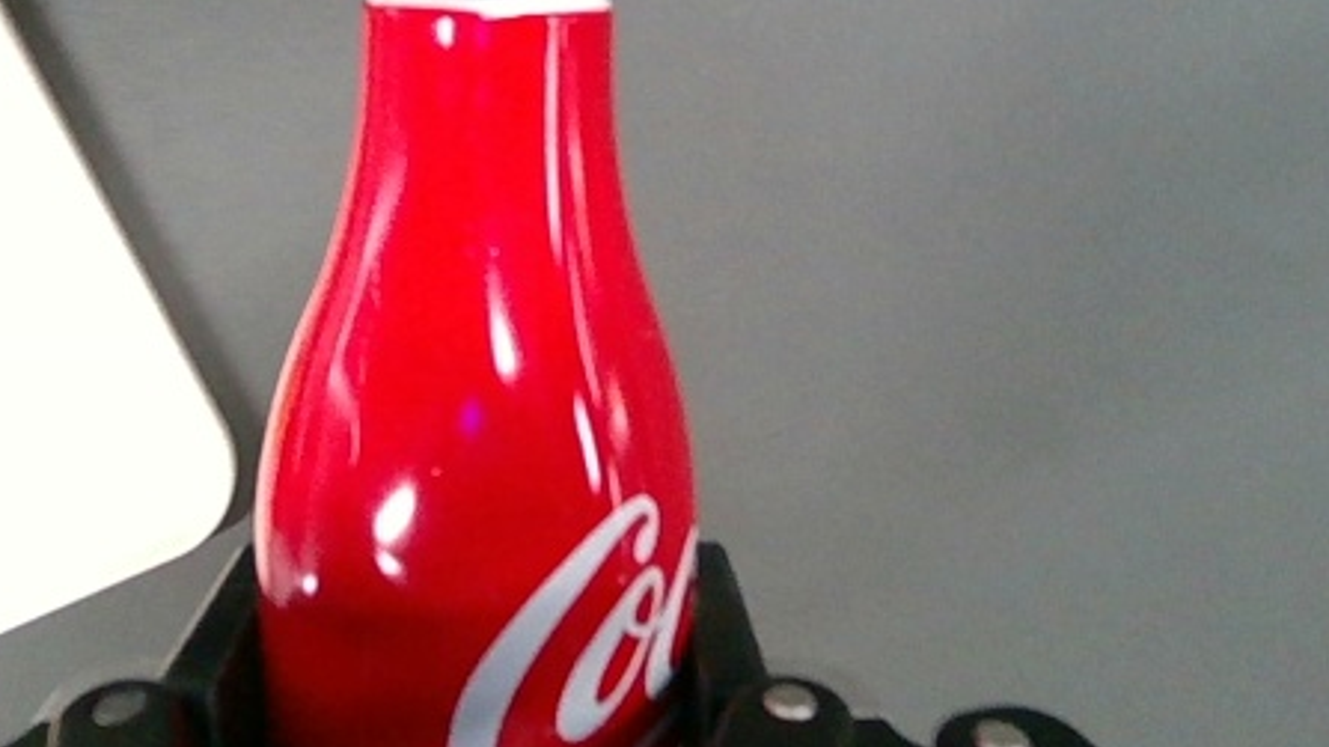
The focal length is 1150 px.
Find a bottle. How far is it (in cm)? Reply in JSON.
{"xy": [477, 516], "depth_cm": 10.6}
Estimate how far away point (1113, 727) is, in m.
0.407
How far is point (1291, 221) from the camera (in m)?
0.376
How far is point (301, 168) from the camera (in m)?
0.382
